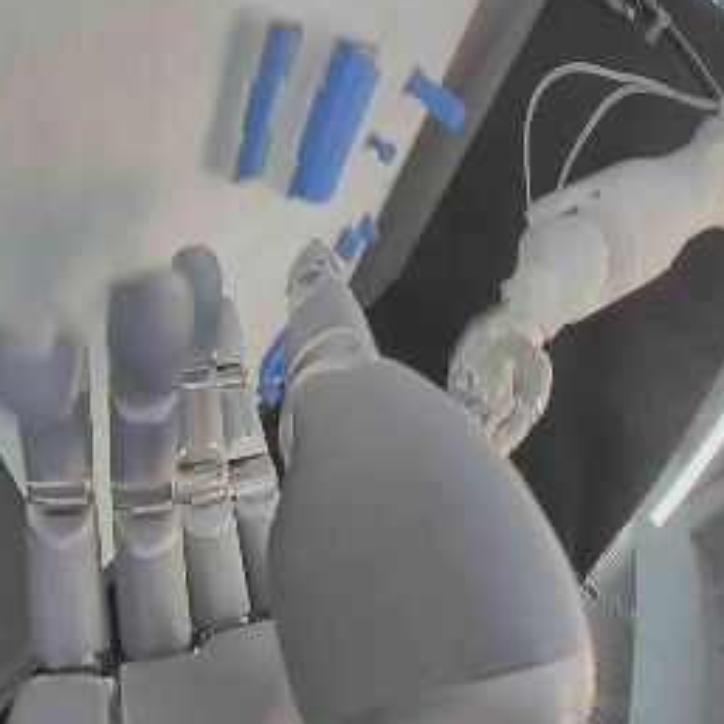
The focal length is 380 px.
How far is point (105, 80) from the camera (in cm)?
8.4
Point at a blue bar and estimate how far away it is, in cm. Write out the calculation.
Location: (350, 80)
Edge pixels: (305, 198), (361, 51)
Span in the image = sqrt((361 - 305)^2 + (198 - 51)^2) = 157 px
Physical span ≈ 6.2 cm
Distance from the camera = focal length * physical span / span in the image = 380 * 6.2 / 157 = 15.0 cm
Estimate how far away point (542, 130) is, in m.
0.566
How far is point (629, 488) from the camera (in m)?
0.922
